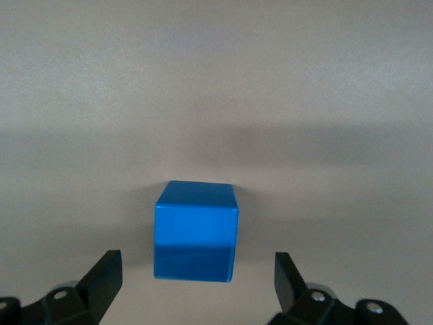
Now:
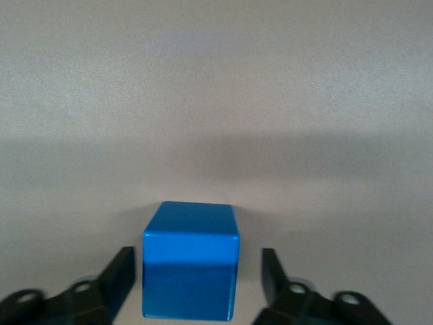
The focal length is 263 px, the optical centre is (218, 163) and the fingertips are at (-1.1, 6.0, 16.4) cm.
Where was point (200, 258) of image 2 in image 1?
[204, 227]
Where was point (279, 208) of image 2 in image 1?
[275, 188]
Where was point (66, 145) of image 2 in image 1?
[83, 129]
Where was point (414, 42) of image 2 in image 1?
[400, 36]
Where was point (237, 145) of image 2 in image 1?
[237, 131]
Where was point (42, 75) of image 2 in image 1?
[61, 65]
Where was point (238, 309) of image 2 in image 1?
[237, 275]
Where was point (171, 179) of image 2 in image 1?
[177, 161]
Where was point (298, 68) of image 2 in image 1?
[293, 60]
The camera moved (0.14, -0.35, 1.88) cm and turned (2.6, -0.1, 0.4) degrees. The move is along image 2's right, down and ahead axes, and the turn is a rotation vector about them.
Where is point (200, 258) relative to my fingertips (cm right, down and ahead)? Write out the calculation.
In image 1: (204, 227)
Lens distortion: small
With the camera's turn undone = (204, 227) rotated by (-2.6, 0.1, -0.4) degrees = (205, 240)
Parallax in y = 240 - 258 = -18 px
Pixels from centre = 240 - 163 = 77 px
Depth = (focal length * move down - pixels from centre * move ahead) / parallax = (263 * (-0.35) - 77 * 1.88) / (-18) = (-92.05 - 144.76) / (-18) = -236.81 / (-18) = 13.2 cm
Right of the camera = (x - centre x) * depth / focal length = (200 - 218) * 13.2 / 263 = -0.9 cm
Down from the camera = (y - centre y) * depth / focal length = (258 - 163) * 13.2 / 263 = 4.8 cm
From the fingertips = (right, down, depth) - fingertips = (-0.9, 4.8, 13.2) - (-1.1, 6.0, 16.4) = (0.2, -1.2, -3.2) cm
Between the fingers? maybe
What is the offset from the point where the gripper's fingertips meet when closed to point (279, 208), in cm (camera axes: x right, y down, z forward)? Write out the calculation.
In image 1: (275, 188)
Lens distortion: small
With the camera's turn undone = (275, 188) rotated by (-2.6, 0.1, -0.4) degrees = (276, 200)
Parallax in y = 200 - 208 = -8 px, too small to triangulate
Depth by eye ~ 17.8 cm
Right of the camera = (x - centre x) * depth / focal length = (279 - 218) * 17.8 / 263 = 4.1 cm
Down from the camera = (y - centre y) * depth / focal length = (208 - 163) * 17.8 / 263 = 3.0 cm
From the fingertips = (right, down, depth) - fingertips = (4.1, 3.0, 17.8) - (-1.1, 6.0, 16.4) = (5.2, -3.0, 1.4) cm
Between the fingers? no
